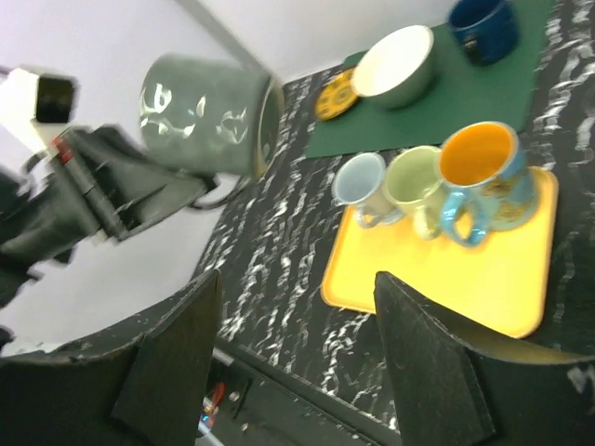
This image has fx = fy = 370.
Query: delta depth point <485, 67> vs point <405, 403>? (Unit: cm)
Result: I'd say 48.8 centimetres.
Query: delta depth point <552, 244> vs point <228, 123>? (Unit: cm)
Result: I'd say 16.1 centimetres.
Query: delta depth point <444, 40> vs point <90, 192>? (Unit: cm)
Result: I'd say 38.9 centimetres.
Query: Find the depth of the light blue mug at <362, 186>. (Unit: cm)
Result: I'd say 55.6 centimetres.
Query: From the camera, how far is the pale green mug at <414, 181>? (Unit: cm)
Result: I'd say 52.7 centimetres.
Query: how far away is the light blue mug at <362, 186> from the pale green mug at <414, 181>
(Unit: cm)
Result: Estimated: 7.7 centimetres.
